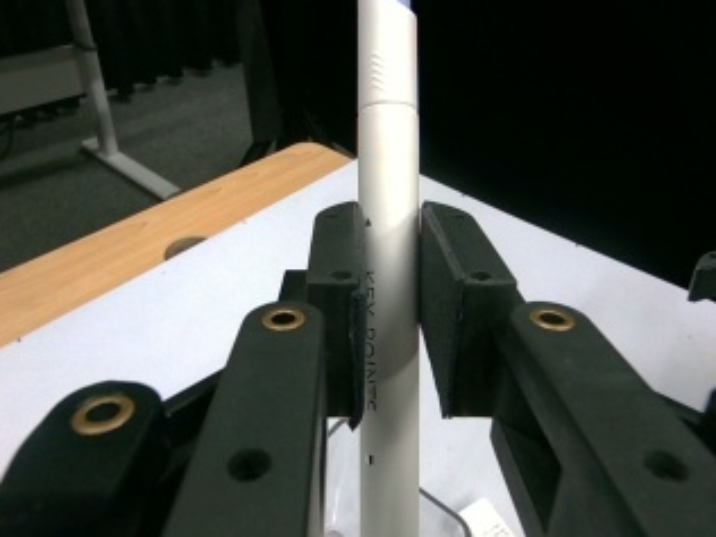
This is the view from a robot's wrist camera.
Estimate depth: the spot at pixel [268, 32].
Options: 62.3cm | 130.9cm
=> 130.9cm
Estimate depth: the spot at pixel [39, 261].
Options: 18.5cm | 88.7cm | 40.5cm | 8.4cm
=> 40.5cm
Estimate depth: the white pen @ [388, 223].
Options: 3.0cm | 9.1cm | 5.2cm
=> 9.1cm
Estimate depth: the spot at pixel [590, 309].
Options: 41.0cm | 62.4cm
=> 41.0cm
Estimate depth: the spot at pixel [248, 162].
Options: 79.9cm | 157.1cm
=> 157.1cm
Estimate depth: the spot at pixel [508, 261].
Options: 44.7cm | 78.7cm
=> 44.7cm
